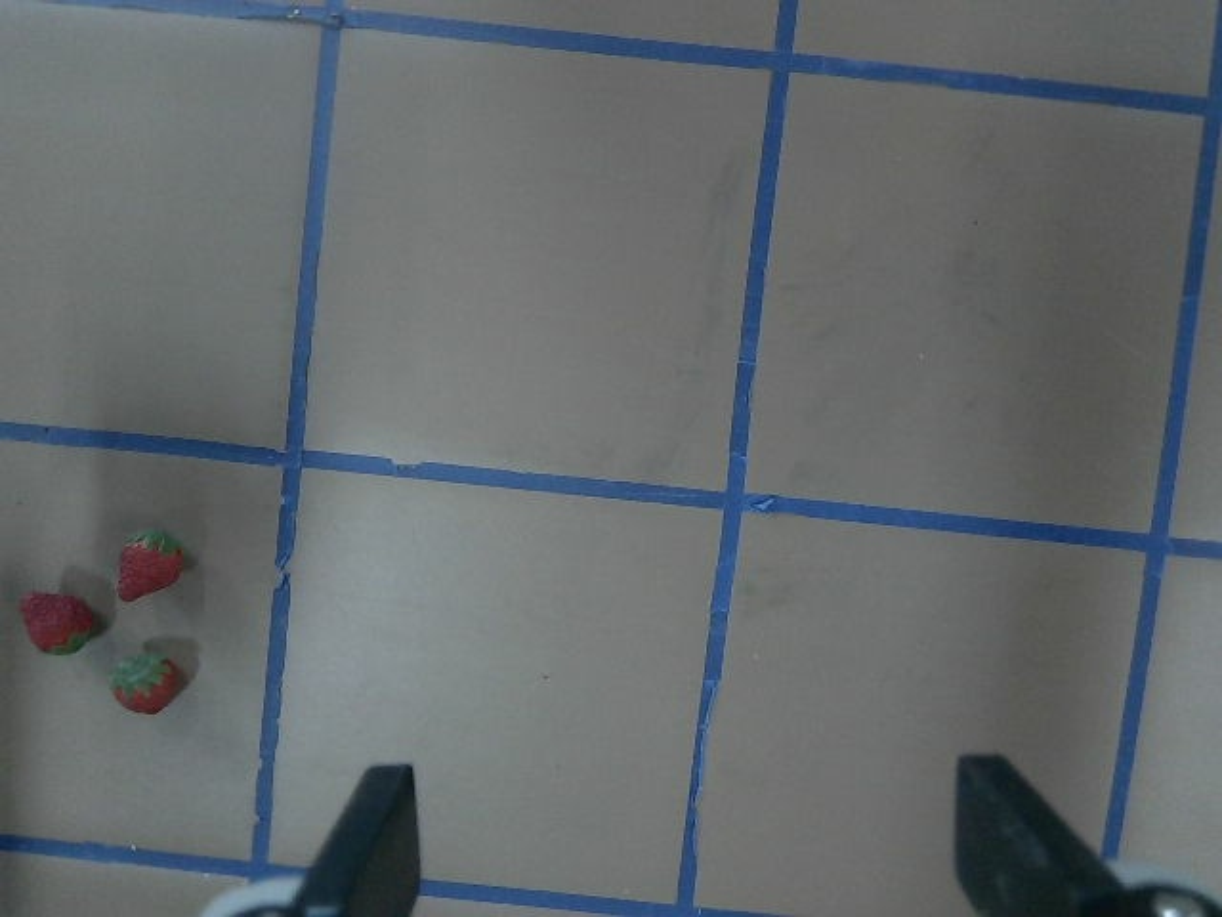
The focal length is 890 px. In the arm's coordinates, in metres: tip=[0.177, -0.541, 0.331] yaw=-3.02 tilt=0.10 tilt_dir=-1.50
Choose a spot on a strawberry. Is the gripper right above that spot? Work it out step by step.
Strawberry: at (149, 562)
Where the gripper would land: (640, 564)
Offset right in the picture ≈ -0.256 m
Offset up in the picture ≈ 0.009 m
Picture right, in the arm's axes = (cos(yaw), sin(yaw)) = (cos(-3.02), sin(-3.02)) = (-0.993, -0.121)
Picture up, in the arm's axes = (-sin(yaw), cos(yaw)) = (0.121, -0.993)
Move = offset right * picture right + offset up * picture up = -0.256 * (-0.993, -0.121) + 0.009 * (0.121, -0.993) = (0.255, 0.022) m
Target = tip + move = (0.177, -0.541) + (0.255, 0.022) = (0.432, -0.519) m
Length of the move = sqrt(0.255^2 + 0.022^2) = 0.256 m
Lined up (within 0.02 m)? 0.256 >= 0.02, so no
